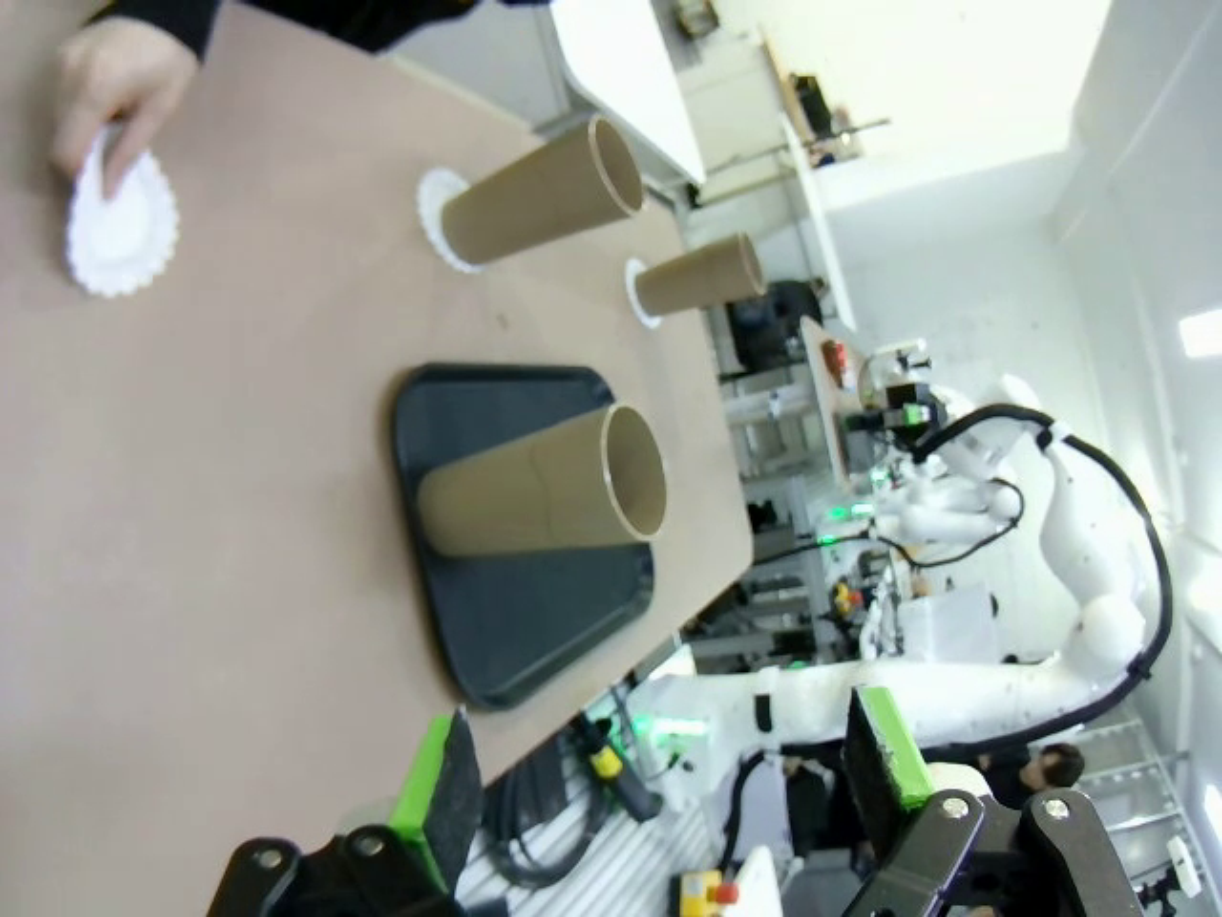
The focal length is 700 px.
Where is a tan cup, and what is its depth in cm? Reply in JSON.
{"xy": [579, 482], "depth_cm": 39.2}
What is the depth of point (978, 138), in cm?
321.9
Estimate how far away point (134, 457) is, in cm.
29.2
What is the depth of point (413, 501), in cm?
45.8
